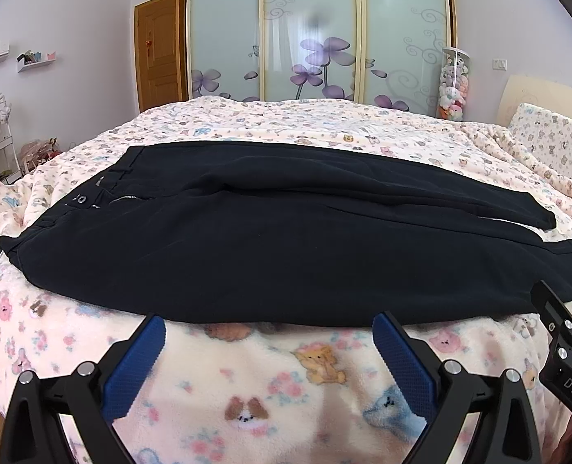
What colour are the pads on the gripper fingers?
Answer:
The pads are blue.
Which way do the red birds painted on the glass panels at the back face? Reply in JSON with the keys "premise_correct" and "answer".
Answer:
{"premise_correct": false, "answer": "The large designs on the glass panels are purple flowers, not red birds."}
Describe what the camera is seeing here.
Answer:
A dark garment with long sleeves lies spread out on a bed covered with a pale, patterned blanket. Gripper parts with blue pads show along the bottom of the view, and another black mechanical part is at the right edge. Behind the bed are a wooden door, frosted glass panels with purple flowers, and a clear container full of soft toys.
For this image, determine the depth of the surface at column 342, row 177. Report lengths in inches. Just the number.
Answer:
12.1
